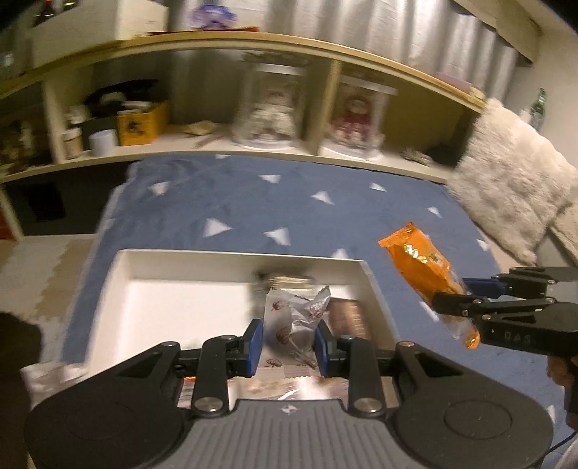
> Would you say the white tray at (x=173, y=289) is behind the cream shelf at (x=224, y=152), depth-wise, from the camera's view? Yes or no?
No
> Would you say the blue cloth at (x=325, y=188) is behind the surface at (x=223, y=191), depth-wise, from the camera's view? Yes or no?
Yes
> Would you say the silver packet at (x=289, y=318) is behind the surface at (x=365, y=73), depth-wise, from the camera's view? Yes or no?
No
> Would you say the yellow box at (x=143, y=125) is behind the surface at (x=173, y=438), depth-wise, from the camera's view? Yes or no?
Yes
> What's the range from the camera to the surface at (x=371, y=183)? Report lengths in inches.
Depth: 23.1in.
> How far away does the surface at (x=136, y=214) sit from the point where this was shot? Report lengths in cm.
Looks like 38.9cm.
